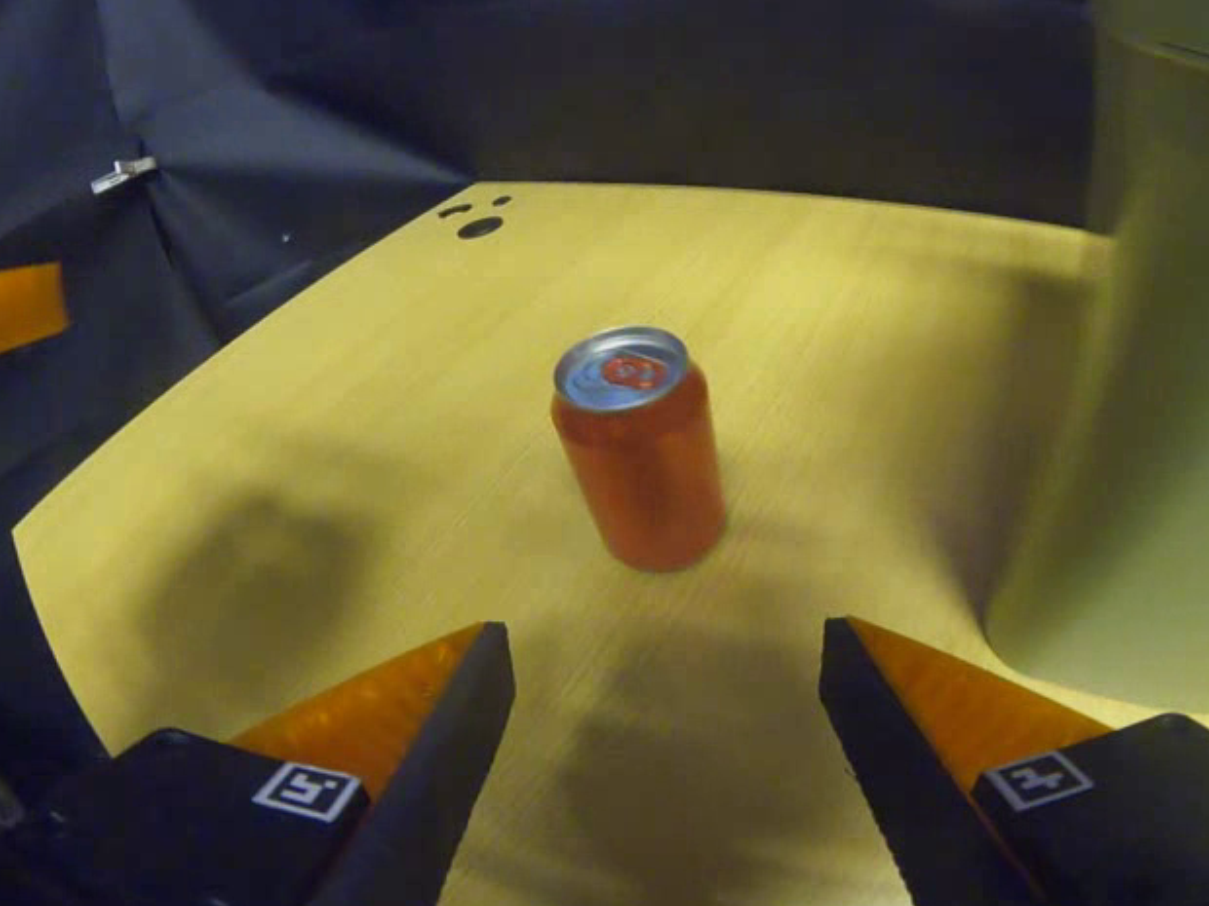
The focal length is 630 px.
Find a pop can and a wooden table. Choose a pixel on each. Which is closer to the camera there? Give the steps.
Pop can: pixel (638, 447), depth ≈ 22.5 cm
Wooden table: pixel (344, 433), depth ≈ 40.8 cm
Depths: 22.5 < 40.8
Closer: pop can
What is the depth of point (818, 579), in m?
0.26
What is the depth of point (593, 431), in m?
0.22
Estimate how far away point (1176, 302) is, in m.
0.10
